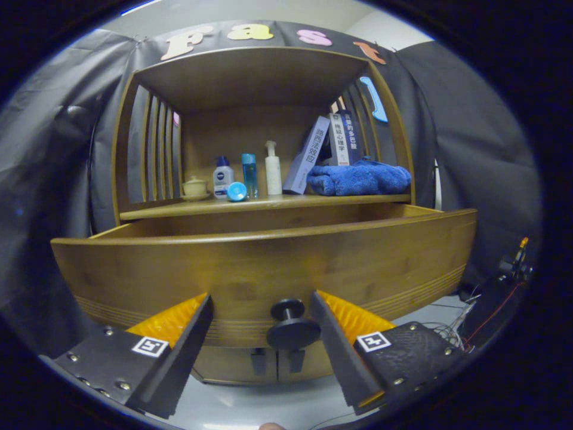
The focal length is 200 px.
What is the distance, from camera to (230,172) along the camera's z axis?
1.730 ft

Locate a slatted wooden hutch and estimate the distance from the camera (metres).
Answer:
[136,143], 0.519 metres

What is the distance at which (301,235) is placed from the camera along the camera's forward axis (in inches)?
5.77

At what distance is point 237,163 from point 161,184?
256 millimetres

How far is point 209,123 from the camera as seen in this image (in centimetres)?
56.3

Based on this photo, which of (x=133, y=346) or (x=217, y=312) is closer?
(x=133, y=346)

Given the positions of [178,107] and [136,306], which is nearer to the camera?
[136,306]

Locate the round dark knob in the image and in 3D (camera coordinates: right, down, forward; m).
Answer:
(290, 326), at (0.006, 0.087, 0.114)

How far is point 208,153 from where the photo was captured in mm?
582

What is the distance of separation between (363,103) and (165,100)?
0.579m

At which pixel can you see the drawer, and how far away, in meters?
(262, 263), 0.144 meters

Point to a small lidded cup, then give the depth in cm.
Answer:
[195,186], 50.5 cm

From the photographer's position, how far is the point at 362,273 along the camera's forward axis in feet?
0.528

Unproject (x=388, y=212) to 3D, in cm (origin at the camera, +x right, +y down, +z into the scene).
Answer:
(19.5, -0.8, 33.8)

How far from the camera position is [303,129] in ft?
2.014

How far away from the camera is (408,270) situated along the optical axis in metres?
0.172

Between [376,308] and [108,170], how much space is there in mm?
863

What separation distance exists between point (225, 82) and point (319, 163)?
1.296 feet

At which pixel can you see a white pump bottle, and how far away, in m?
(273,170), 0.566 m

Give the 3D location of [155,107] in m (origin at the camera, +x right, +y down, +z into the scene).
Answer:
(-0.354, -0.364, 0.378)

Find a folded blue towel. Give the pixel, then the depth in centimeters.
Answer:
[359,178], 30.5 centimeters

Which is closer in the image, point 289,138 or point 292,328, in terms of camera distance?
point 292,328

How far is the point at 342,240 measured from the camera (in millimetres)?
153
